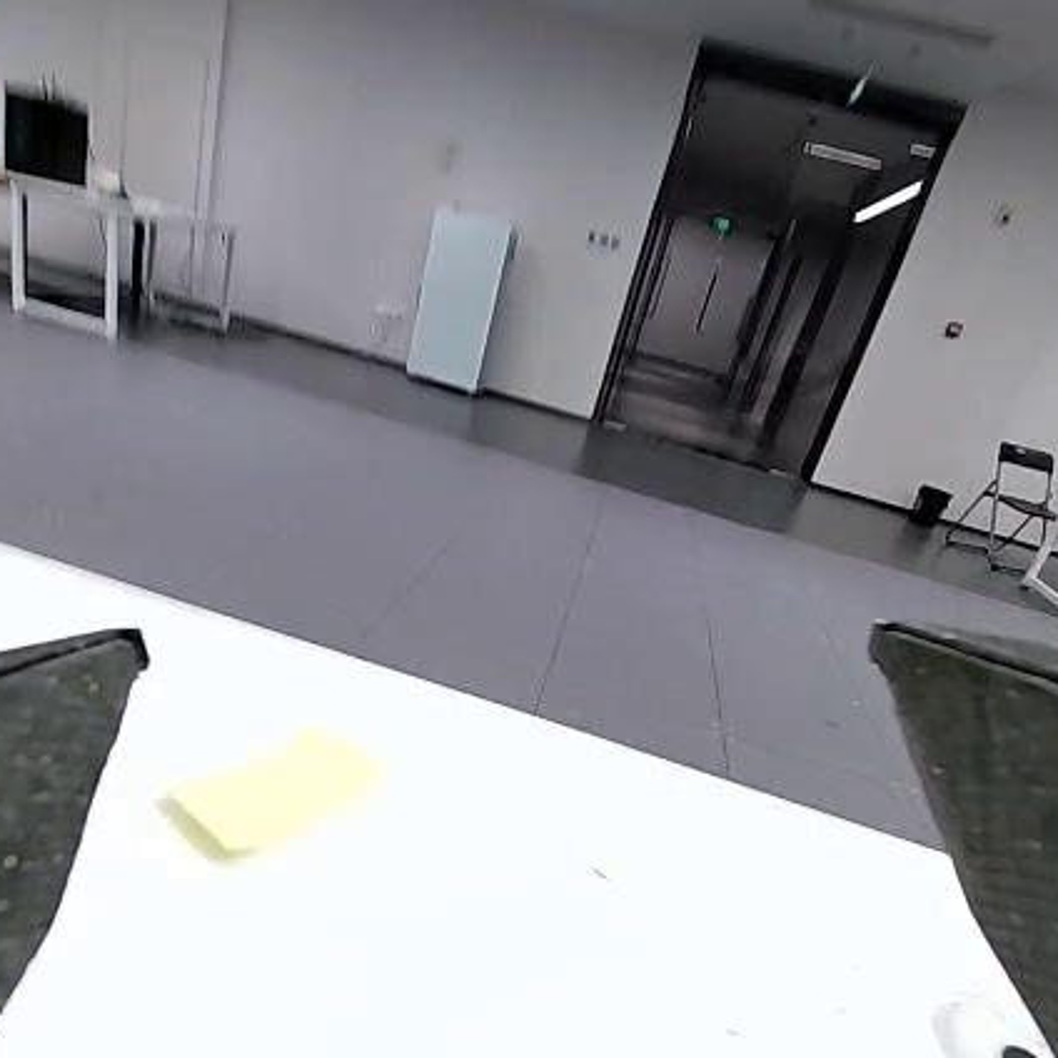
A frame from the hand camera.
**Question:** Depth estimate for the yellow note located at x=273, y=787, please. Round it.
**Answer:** 35cm.

